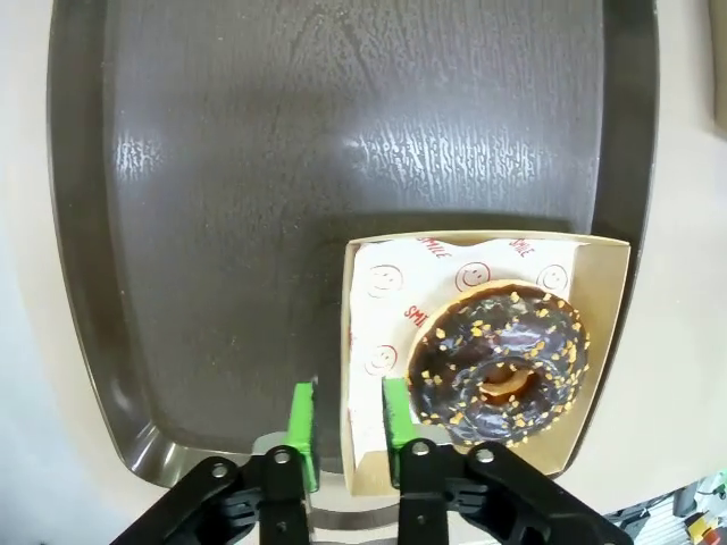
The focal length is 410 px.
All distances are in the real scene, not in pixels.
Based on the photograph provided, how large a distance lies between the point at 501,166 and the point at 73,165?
0.676 feet

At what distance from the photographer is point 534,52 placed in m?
0.163

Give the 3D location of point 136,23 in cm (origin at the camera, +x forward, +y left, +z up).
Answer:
(14.9, 10.9, 12.3)

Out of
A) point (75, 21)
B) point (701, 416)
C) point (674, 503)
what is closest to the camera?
point (75, 21)

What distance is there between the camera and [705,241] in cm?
20.3

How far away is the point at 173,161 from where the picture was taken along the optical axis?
0.175m

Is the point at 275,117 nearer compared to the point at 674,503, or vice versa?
the point at 275,117

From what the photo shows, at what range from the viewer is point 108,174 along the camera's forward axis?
0.174 m

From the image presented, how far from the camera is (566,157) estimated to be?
7.11 inches

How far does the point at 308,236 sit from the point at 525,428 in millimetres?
147

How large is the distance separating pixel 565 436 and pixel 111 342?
10.38 inches

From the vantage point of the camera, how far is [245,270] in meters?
0.195

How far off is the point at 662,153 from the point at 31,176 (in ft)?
1.179

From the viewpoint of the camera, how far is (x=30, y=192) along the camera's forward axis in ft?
0.574

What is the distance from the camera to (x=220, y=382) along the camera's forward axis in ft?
0.712

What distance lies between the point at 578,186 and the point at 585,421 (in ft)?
0.441

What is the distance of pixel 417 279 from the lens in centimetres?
18.4

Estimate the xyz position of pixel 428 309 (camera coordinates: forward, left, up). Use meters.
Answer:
(0.191, -0.031, -0.015)

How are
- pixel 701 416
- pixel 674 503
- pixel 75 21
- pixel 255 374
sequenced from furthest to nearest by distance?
pixel 674 503, pixel 701 416, pixel 255 374, pixel 75 21

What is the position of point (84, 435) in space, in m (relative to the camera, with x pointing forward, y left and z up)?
(0.233, 0.201, -0.114)

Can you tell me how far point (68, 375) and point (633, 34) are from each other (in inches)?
15.03

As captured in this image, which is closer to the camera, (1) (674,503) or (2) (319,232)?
(2) (319,232)

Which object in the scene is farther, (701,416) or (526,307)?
(701,416)
